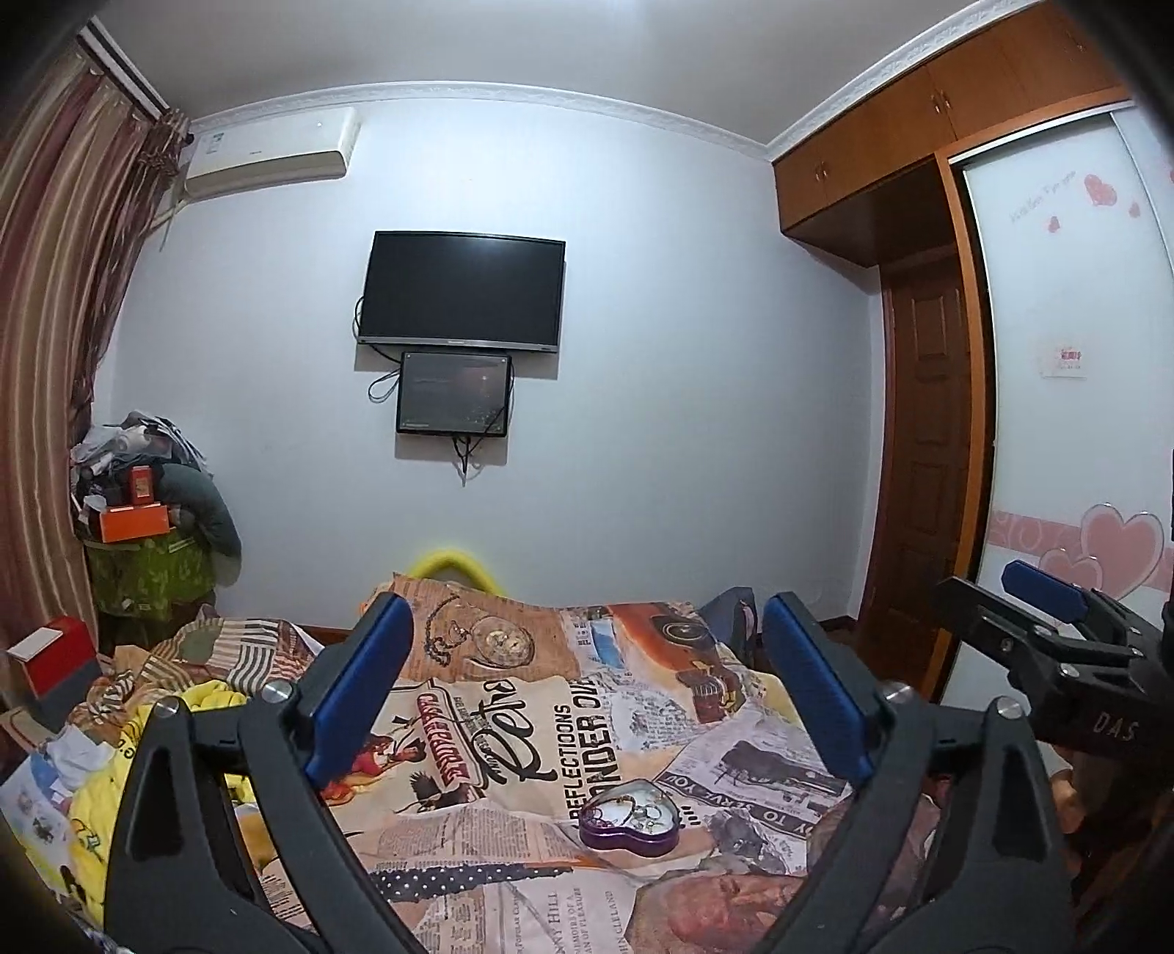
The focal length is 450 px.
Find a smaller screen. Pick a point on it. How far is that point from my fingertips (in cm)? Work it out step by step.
Where the fingertips would meet: pixel (587, 591), depth ≈ 13.1 cm
Smaller screen: pixel (453, 397), depth ≈ 148.5 cm
Ahead = object depth - fingertip depth = 148.5 - 13.1 = 135.4 cm
Right of the fingertips ≈ -46.2 cm
Down from the fingertips ≈ -29.6 cm
Straight-line distance = √(ahead² + right² + down²) = √(135.4² + (-46.2)² + (-29.6)²) = 146.1 cm
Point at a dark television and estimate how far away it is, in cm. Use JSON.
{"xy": [464, 290], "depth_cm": 146.0}
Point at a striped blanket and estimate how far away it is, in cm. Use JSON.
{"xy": [221, 646], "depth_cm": 79.6}
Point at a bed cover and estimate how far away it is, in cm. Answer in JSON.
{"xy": [514, 734], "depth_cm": 51.4}
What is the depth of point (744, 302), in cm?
181.2
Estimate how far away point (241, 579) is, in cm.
138.5
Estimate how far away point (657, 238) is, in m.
1.69
